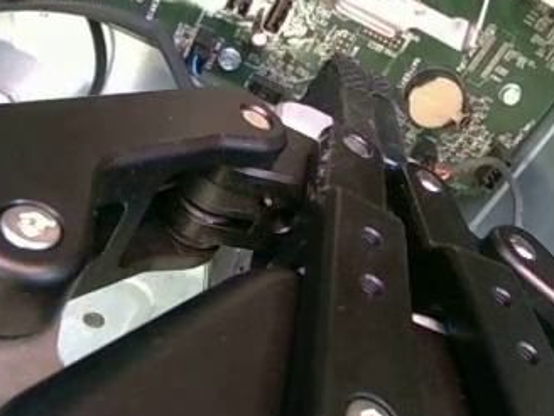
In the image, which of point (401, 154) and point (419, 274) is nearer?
point (419, 274)

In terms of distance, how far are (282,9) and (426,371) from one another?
0.490ft

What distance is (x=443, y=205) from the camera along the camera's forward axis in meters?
0.128

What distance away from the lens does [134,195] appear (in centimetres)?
9.6

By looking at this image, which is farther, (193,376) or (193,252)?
(193,252)

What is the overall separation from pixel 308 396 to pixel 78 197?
0.113 feet

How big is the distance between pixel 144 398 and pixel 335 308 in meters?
0.023

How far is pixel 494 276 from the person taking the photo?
99 mm

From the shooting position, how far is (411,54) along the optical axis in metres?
0.227

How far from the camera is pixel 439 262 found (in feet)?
0.337

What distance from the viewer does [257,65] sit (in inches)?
9.15

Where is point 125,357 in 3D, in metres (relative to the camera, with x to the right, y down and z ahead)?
(-0.015, 0.014, 0.067)

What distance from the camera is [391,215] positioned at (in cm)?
10.1

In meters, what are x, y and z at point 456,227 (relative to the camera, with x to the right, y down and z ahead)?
(0.032, 0.003, 0.120)

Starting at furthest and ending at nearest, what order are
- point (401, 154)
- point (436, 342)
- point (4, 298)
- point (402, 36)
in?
point (402, 36) > point (401, 154) > point (436, 342) > point (4, 298)

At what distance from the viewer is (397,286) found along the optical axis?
86 millimetres

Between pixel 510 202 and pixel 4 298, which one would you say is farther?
pixel 510 202

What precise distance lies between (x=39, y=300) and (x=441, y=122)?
0.190 meters

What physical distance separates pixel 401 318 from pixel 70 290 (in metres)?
0.038

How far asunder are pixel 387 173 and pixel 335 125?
0.060 ft

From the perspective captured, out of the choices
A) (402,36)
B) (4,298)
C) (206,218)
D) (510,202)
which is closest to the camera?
(4,298)

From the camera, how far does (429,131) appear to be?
0.244 m

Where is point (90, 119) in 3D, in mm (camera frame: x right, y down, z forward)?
(-25, -12, 91)
